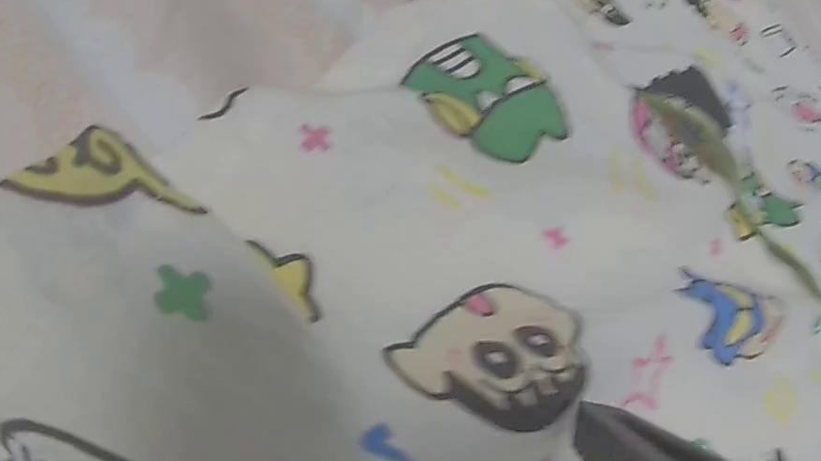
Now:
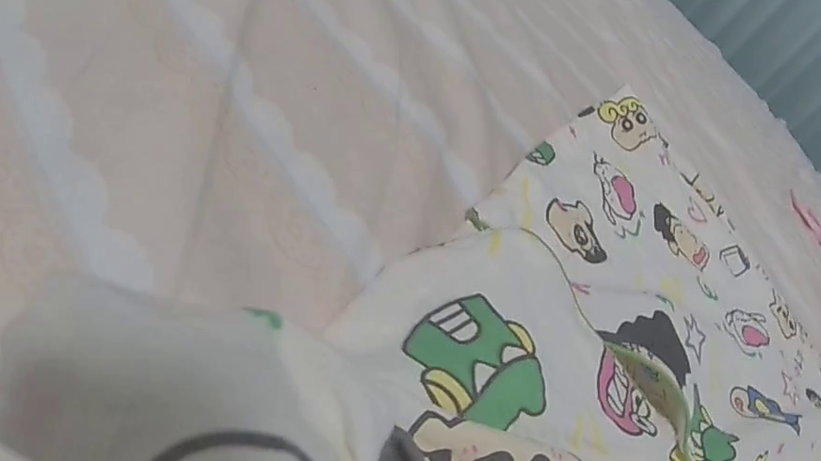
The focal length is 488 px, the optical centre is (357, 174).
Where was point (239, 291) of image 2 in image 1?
[224, 51]
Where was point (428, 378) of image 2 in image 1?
[429, 98]
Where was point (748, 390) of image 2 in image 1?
[807, 166]
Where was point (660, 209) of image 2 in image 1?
out of view
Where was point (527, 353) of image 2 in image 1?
[537, 82]
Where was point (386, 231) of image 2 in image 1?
out of view
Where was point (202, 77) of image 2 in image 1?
out of view
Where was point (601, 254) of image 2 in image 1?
[622, 18]
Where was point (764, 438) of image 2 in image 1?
out of view
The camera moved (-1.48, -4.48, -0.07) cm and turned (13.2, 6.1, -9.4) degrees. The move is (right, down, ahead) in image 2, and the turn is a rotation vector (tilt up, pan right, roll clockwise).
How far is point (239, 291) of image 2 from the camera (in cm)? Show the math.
Match in image 1: (224, 51)
Lens distortion: small
Without the rotation = (224, 51) rotated by (-13.2, -6.1, 9.4) degrees = (185, 139)
Disparity in y = 139 - 291 = -152 px
Pixels from centre = 139 - 174 = -35 px
Depth = (focal length * move down - pixels from centre * move ahead) / disparity = (488 * (-4.48) - (-35) * (-0.07)) / (-152) = (-2186.24 - 2.45) / (-152) = -2188.69 / (-152) = 14.4 cm
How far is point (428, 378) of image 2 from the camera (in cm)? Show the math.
Match in image 1: (429, 98)
Lens distortion: too large to triangulate
Depth by eye: about 12.8 cm
